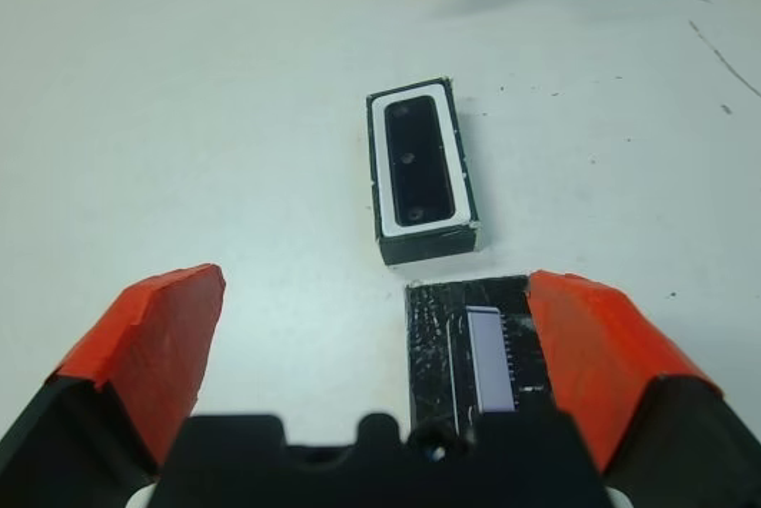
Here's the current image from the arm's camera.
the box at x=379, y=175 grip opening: 4.6 cm
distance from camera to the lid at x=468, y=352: 16.3 cm
